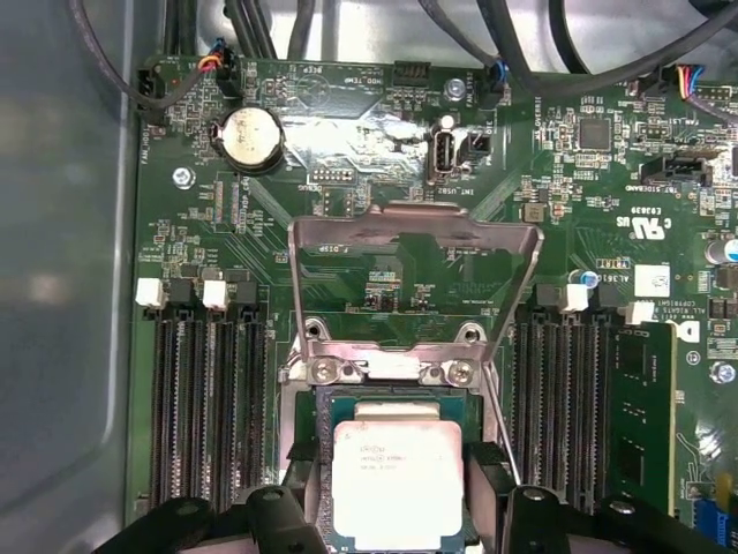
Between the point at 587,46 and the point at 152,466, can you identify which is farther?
the point at 587,46

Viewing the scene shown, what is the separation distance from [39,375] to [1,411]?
0.01 metres

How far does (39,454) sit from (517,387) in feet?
0.48

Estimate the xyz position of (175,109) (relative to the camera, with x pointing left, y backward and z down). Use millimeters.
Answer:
(69, -161, -62)

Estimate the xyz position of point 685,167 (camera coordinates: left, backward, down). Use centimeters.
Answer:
(-11.1, -15.9, -4.0)

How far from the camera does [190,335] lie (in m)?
0.16

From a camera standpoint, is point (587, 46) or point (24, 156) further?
point (587, 46)

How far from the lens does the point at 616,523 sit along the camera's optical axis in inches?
3.75

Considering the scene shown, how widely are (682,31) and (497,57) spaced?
102mm

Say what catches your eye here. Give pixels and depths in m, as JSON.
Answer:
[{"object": "cpu", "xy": [399, 479], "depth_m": 0.148}, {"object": "socket", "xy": [388, 369], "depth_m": 0.157}]

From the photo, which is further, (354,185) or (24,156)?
(354,185)

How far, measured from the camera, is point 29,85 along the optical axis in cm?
11.0

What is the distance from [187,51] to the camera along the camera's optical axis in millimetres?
176

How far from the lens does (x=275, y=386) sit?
15.9 cm

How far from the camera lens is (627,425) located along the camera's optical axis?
0.489 ft

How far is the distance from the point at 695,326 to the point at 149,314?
0.19 metres

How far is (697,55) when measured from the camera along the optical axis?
0.18 meters

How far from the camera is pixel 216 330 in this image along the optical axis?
15.6 centimetres
